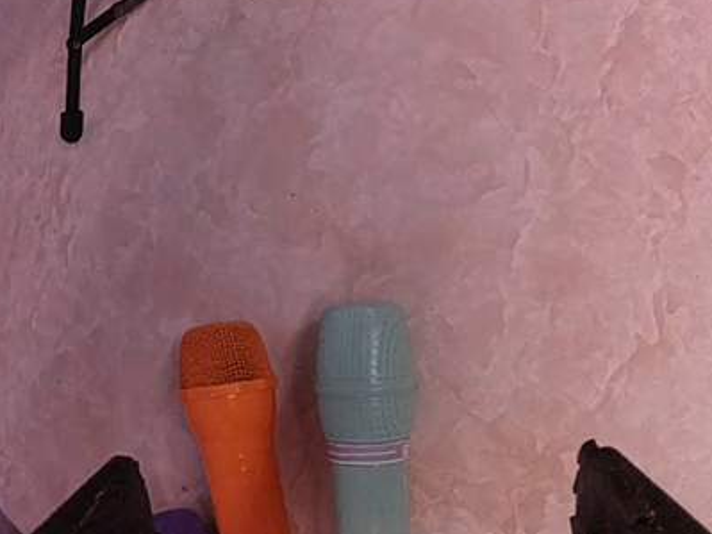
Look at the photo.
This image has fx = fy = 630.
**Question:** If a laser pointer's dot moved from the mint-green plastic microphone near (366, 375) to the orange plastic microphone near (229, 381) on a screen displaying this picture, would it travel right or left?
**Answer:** left

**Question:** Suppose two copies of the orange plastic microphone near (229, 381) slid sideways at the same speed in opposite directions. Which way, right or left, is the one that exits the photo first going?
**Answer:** left

